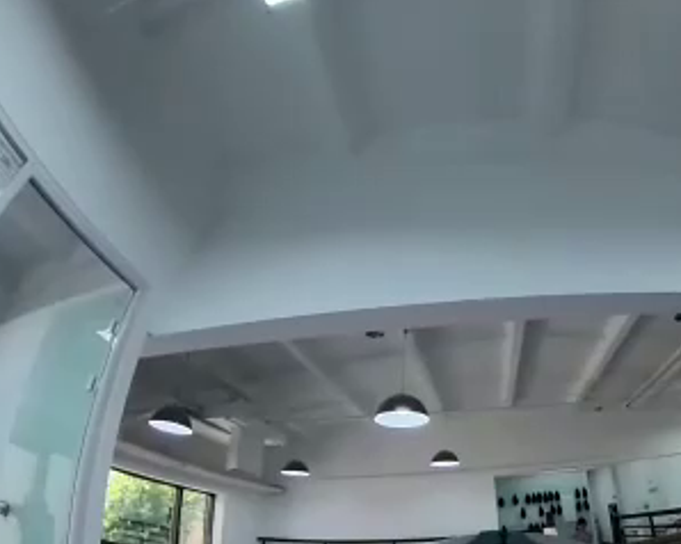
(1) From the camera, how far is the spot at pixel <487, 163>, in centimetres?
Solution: 219.8cm
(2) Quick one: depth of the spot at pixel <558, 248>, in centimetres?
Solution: 157.4cm
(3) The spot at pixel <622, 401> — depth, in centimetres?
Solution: 477.5cm
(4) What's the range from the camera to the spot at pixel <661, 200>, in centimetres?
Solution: 157.4cm
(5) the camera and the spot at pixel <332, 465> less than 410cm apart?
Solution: nope
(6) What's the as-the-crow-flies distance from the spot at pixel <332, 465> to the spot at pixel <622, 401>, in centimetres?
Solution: 613.7cm
